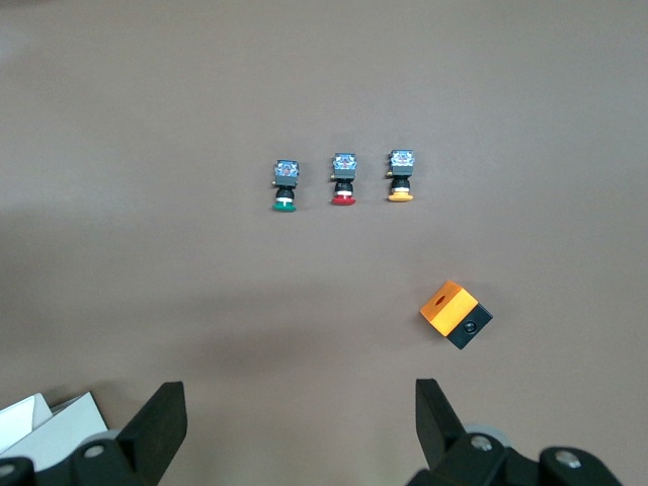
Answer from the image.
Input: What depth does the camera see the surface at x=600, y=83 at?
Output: Roughly 62.2 cm.
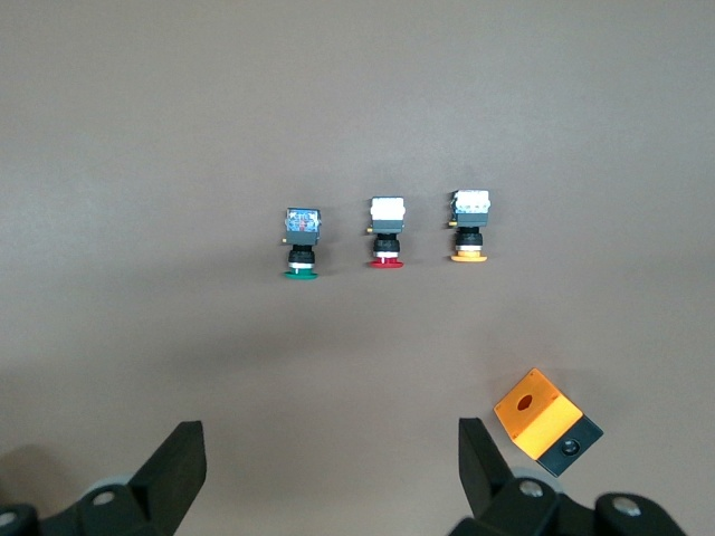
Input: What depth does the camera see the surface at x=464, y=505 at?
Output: Roughly 54.7 cm.
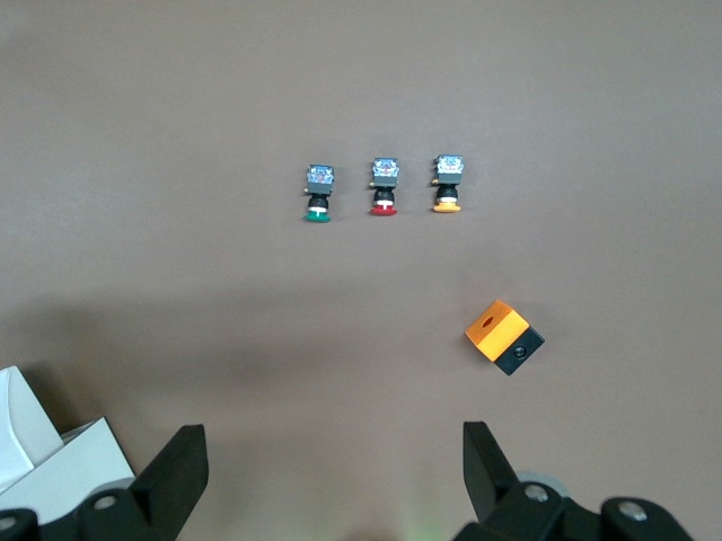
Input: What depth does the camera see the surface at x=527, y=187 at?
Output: Roughly 64.1 cm.
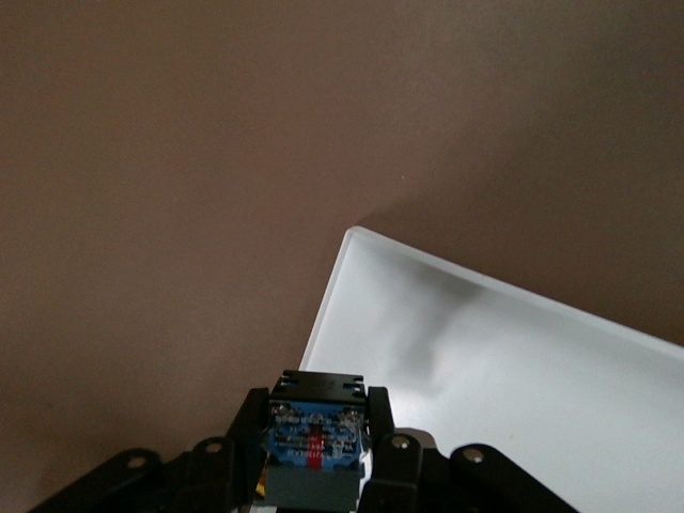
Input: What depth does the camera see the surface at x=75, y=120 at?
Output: Roughly 28.1 cm.
